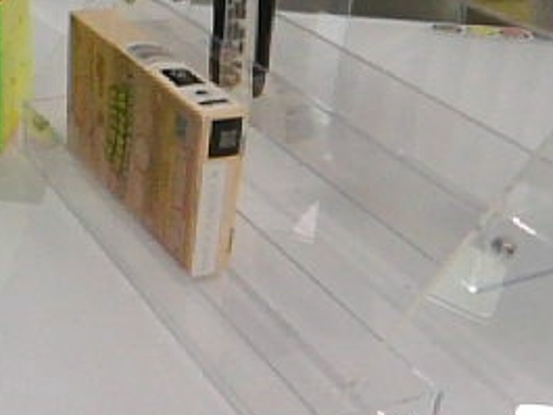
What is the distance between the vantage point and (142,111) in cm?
49.2

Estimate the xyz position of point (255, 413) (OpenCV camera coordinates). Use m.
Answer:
(-0.008, 0.081, 0.404)

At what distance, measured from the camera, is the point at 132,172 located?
51.1cm

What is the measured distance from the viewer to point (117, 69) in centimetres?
50.8

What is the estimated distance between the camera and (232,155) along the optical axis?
45.8 cm

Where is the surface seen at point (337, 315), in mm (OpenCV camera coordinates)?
(27, 50, 475)

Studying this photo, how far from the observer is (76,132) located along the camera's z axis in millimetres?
573

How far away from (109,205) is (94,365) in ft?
0.437

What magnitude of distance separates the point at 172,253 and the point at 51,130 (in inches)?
5.94

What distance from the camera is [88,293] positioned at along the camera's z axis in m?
0.466

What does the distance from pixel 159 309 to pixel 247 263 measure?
0.061 metres

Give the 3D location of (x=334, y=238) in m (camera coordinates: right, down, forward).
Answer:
(0.030, 0.016, 0.542)

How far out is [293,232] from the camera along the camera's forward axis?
0.540m

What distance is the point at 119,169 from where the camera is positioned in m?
0.523

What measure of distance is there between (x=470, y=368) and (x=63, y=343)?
17.5 centimetres

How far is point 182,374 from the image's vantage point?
42.1 cm

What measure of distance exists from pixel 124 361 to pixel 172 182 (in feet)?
0.304
